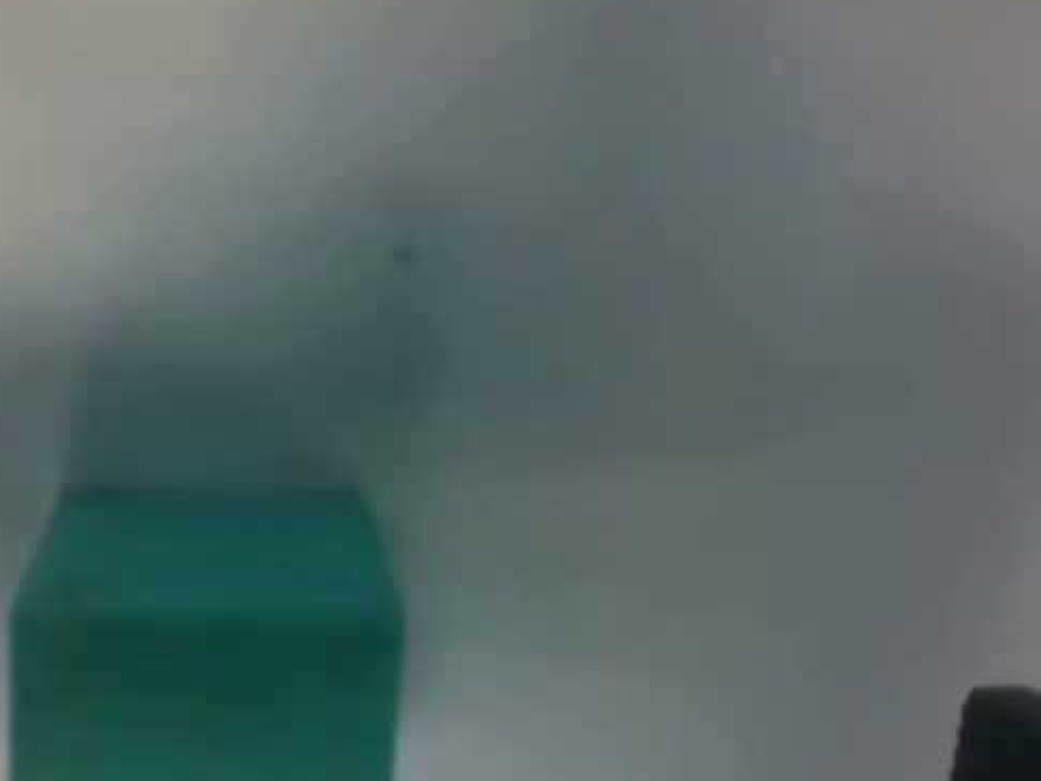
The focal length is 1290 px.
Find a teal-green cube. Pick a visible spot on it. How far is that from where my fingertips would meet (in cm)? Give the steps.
Where the fingertips would meet: at (391, 773), depth ≈ 12.0 cm
Teal-green cube: at (205, 635), depth ≈ 13.5 cm
Ahead = object depth - fingertip depth = 13.5 - 12.0 = 1.5 cm
Right of the fingertips ≈ -1.9 cm
Down from the fingertips ≈ -1.1 cm
Total distance = √(ahead² + right² + down²) = √(1.5² + (-1.9)² + (-1.1)²) = 2.7 cm
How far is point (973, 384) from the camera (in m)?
0.183
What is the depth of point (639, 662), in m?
0.185
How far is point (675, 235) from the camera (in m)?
0.173
